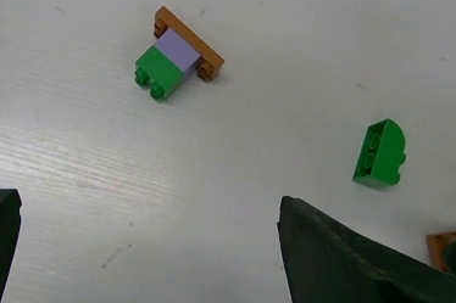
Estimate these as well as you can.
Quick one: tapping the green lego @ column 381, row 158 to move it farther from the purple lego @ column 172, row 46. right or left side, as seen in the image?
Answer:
left
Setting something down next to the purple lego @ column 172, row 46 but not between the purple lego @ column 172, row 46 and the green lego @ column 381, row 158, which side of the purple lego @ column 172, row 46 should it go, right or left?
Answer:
left
